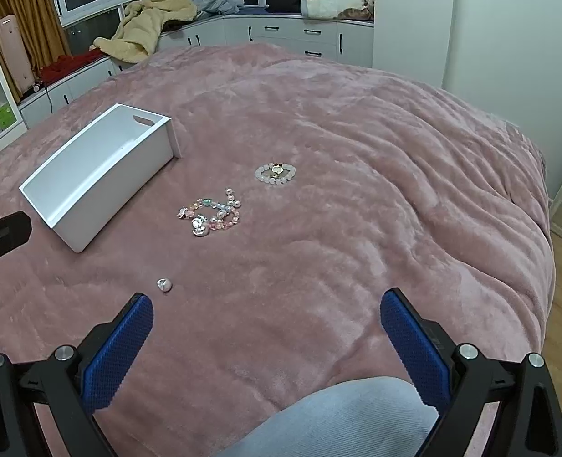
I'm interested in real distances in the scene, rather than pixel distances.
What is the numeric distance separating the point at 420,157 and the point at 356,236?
0.238 meters

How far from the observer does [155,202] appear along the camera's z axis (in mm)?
458

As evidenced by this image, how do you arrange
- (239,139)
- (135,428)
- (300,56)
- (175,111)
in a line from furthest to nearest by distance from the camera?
(300,56) → (175,111) → (239,139) → (135,428)

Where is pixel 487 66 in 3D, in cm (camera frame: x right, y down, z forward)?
(96.6, -71.9, 86.0)

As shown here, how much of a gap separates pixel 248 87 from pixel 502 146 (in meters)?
0.672

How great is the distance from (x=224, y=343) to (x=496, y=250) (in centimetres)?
38.7

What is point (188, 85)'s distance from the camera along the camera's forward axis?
2.323ft

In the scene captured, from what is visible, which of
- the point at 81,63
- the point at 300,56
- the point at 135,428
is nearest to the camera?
the point at 135,428

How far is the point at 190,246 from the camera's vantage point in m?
0.403

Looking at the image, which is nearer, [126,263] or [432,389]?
[432,389]

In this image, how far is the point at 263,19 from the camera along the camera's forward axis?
66.08 inches

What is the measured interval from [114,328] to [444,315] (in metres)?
0.307

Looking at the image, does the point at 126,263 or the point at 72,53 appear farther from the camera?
the point at 72,53

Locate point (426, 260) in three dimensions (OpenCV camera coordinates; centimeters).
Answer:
(18.9, 4.3, 32.9)

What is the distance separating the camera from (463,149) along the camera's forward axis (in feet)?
1.575

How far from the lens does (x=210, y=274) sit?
0.370m

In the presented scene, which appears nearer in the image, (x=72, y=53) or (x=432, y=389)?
(x=432, y=389)

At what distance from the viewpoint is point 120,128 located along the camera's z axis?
530 millimetres

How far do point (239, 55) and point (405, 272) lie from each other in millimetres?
871

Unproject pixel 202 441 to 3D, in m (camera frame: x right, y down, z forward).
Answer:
(-0.081, 0.232, 0.230)

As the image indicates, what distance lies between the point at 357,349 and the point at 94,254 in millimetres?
426

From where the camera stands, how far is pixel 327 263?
357 millimetres

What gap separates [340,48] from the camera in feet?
5.005
